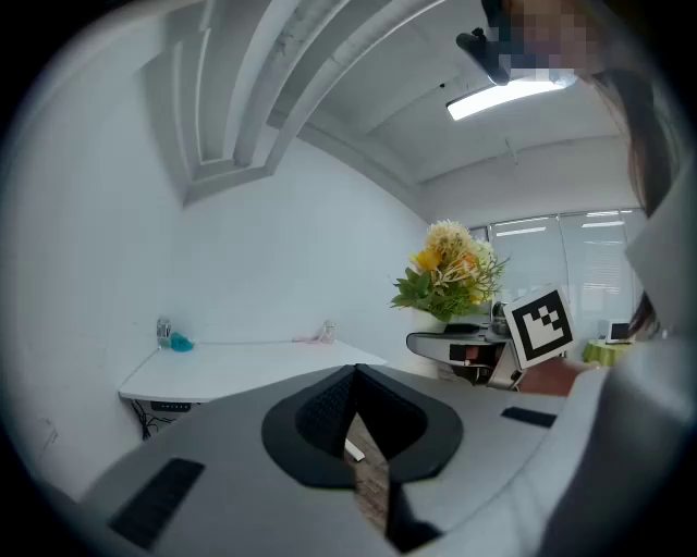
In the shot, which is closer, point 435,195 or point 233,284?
point 233,284

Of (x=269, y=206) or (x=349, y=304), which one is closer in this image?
(x=269, y=206)

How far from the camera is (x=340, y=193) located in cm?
142.5

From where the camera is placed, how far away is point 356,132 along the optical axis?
1.75 metres

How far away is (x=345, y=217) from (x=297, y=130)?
837mm

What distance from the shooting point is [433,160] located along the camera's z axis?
2296mm

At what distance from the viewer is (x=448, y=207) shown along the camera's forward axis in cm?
247.0

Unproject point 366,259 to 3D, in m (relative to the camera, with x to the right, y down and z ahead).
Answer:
(0.165, -0.202, 1.600)

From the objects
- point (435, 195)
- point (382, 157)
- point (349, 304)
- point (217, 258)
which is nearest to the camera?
point (217, 258)

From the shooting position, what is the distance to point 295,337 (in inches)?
44.54

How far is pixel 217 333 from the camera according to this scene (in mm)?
814

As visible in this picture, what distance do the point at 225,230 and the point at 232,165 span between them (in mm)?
477

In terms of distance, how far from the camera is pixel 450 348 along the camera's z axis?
0.594 ft

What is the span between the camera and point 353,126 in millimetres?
1665

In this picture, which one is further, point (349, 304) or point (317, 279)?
point (349, 304)

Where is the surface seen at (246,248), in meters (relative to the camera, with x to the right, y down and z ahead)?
(-0.661, -0.202, 0.947)

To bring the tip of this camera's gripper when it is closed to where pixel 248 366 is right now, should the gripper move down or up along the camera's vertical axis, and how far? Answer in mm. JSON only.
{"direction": "down", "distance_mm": 347}

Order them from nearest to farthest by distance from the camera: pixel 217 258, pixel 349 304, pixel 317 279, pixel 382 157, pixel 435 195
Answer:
1. pixel 217 258
2. pixel 317 279
3. pixel 349 304
4. pixel 382 157
5. pixel 435 195

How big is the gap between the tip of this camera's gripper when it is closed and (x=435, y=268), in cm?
16.6

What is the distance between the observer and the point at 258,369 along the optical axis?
24.95 inches

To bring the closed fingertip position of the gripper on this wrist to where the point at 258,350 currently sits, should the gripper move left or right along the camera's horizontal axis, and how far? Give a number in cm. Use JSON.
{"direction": "left", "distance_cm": 53.8}

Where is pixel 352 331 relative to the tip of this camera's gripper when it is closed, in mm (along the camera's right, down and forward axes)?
(16, 415, 1346)

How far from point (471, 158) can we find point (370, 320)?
3.08 meters

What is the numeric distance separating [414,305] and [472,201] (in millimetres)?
3039

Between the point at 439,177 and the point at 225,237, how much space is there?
338.5cm

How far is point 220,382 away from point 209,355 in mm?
290

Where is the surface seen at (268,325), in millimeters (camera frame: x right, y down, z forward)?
(-544, 309, 1017)
